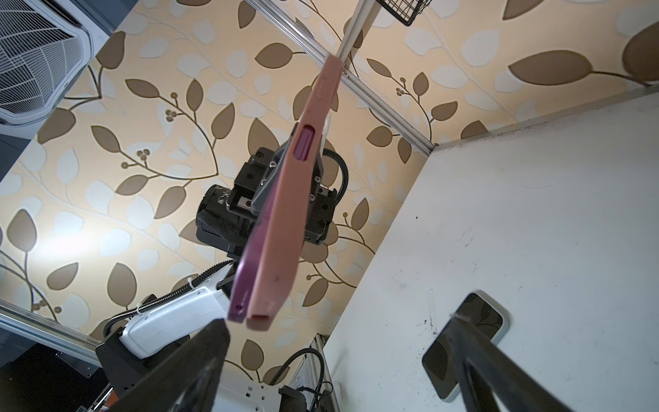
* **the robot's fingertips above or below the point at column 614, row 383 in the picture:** above
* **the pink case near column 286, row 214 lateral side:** left
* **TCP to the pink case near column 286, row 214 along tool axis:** 0.006 m
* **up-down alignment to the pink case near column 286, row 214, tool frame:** up: 0.049 m
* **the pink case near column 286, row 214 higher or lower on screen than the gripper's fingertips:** higher
